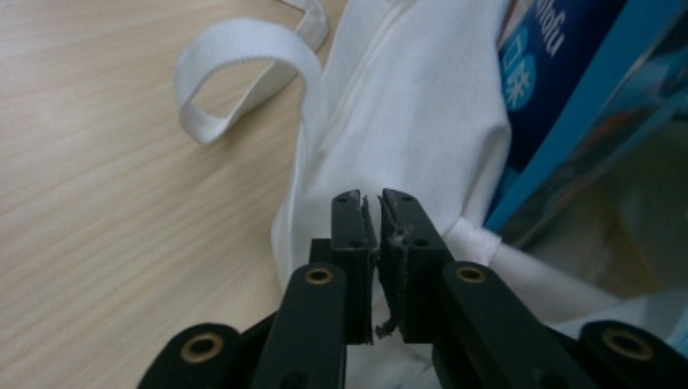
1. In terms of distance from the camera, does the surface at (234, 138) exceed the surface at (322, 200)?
yes
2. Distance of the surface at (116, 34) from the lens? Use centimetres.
24.3 cm
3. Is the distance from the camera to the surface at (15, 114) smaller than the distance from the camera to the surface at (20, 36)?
yes
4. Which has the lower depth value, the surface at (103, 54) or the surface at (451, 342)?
the surface at (451, 342)
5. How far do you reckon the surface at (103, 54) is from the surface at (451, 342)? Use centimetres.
27.0 cm
